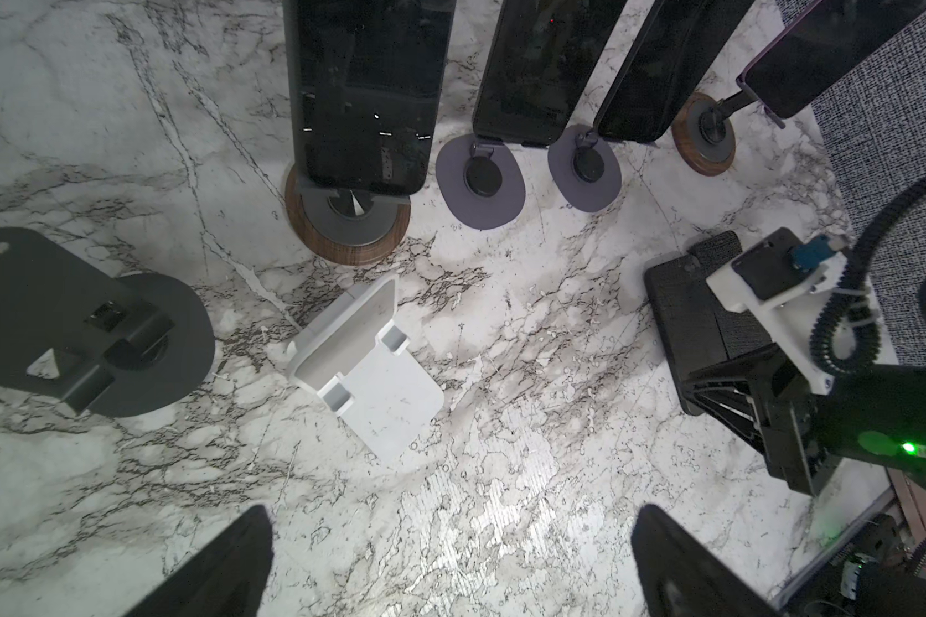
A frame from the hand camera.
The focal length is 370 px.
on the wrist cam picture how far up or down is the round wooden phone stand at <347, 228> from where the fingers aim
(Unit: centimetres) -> up by 1.7 cm
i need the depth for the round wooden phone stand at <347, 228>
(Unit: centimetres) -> 28.0 cm
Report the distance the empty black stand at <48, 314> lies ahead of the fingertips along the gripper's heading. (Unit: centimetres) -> 8.0 cm
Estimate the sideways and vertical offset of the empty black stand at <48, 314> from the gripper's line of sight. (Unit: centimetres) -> left by 16.8 cm and up by 1.8 cm
